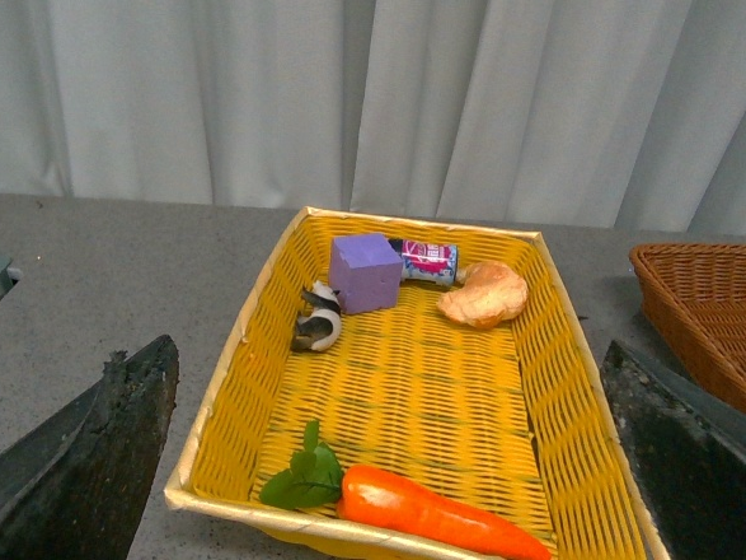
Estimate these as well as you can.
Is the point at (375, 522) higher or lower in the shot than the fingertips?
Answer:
lower
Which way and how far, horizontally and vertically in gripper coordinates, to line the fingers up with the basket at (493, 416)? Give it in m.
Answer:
0.122 m right and 0.262 m down
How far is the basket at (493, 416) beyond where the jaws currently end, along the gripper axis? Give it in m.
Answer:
about 0.228 m
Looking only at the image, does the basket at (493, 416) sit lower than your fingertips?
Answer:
yes
